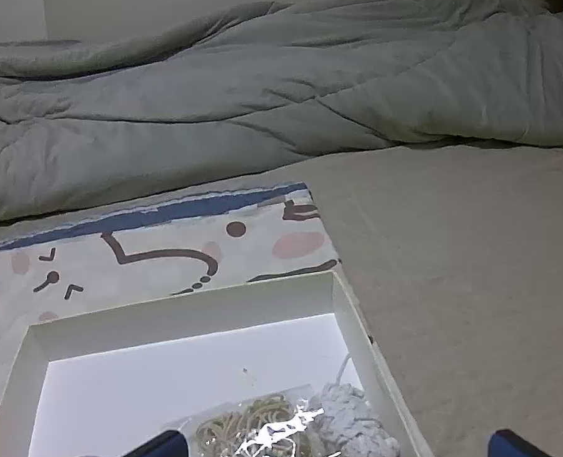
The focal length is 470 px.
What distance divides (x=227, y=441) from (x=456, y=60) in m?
0.846

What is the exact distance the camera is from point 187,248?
0.583 m

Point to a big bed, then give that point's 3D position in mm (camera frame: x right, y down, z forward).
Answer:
[550,273], at (331, 45, 508)

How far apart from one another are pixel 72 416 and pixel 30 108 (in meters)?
0.694

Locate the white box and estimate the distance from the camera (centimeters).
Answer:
(19, 359), 37.8 centimeters

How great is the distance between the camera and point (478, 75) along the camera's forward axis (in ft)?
2.778

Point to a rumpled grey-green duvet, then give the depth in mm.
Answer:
(232, 92), 797 mm

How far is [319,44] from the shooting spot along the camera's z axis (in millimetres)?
974

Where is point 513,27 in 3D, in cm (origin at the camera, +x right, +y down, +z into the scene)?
(53.0, -51.7, 95.7)

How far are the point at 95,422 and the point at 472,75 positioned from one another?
2.850ft

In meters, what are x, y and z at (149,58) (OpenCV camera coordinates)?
(-0.309, -0.401, 1.005)

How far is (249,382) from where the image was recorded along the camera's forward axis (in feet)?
1.278

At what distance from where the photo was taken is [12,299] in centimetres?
52.2

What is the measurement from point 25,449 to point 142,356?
148 mm

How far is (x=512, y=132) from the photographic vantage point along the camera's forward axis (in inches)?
32.82

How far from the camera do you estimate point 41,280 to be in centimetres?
54.4

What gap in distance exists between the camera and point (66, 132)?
779 mm

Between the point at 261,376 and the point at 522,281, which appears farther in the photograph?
the point at 522,281

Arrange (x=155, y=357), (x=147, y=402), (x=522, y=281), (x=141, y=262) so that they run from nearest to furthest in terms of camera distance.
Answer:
(x=147, y=402), (x=155, y=357), (x=522, y=281), (x=141, y=262)

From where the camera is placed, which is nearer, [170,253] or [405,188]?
[170,253]
